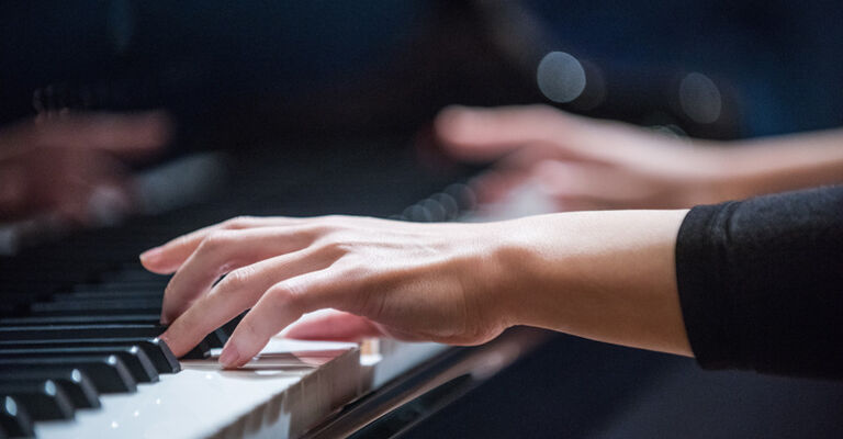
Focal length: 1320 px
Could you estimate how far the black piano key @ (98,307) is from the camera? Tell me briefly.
Approximately 0.681 m.
